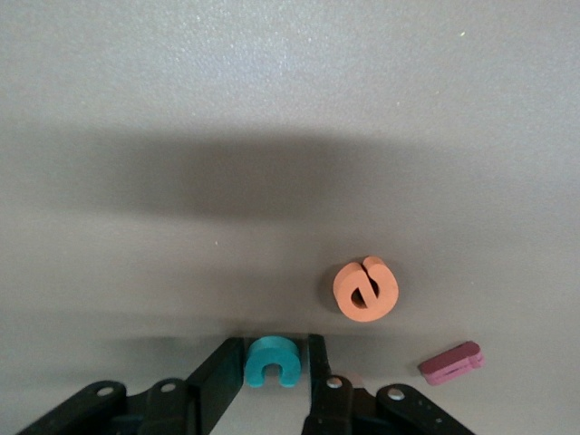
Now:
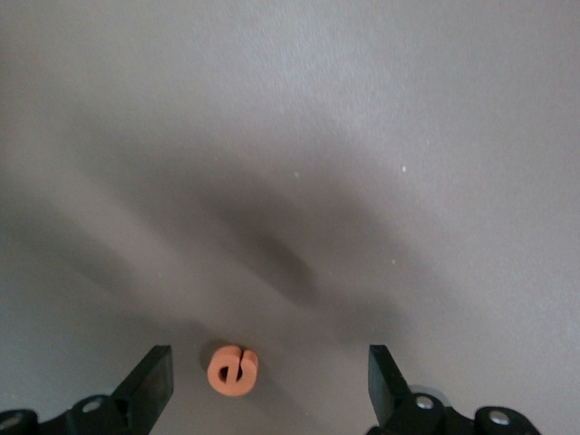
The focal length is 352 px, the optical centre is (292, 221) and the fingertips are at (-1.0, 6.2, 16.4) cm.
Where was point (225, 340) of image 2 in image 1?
[335, 264]
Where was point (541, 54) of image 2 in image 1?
out of view
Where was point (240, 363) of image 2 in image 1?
[369, 275]
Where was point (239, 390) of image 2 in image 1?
[386, 304]
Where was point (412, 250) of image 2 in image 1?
out of view
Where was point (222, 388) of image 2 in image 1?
[366, 315]
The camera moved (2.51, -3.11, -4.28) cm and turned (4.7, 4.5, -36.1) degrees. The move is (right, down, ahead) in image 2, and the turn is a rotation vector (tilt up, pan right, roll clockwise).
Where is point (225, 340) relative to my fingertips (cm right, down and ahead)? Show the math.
Match in image 1: (335, 264)
Lens distortion: small
Corrected for the turn = (335, 264) rotated by (-4.7, -4.5, 36.1) degrees = (267, 301)
Disparity in x = 267 - 225 = 42 px
Pixels from centre = 267 - 292 = -25 px
Depth = (focal length · move right - pixels from centre · move ahead) / disparity = (352 · 2.51 - (-25) · (-4.28)) / 42 = (883.52 - 107) / 42 = 776.52 / 42 = 18.5 cm
Right of the camera = (x - centre x) · depth / focal length = (225 - 292) · 18.5 / 352 = -3.5 cm
Down from the camera = (y - centre y) · depth / focal length = (340 - 221) · 18.5 / 352 = 6.3 cm
Offset = (right, down, depth) - fingertips = (-3.5, 6.3, 18.5) - (-1.0, 6.2, 16.4) = (-2.5, 0.1, 2.1) cm
Between the fingers? no
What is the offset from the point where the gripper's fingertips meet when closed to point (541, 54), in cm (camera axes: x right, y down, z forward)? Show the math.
Match in image 1: out of view, so can't triangulate
Estimated depth ≈ 14.8 cm
Right of the camera ≈ 10.6 cm
Down from the camera ≈ -7.1 cm
Offset = (right, down, depth) - fingertips = (10.6, -7.1, 14.8) - (-1.0, 6.2, 16.4) = (11.6, -13.3, -1.6) cm
Between the fingers? no
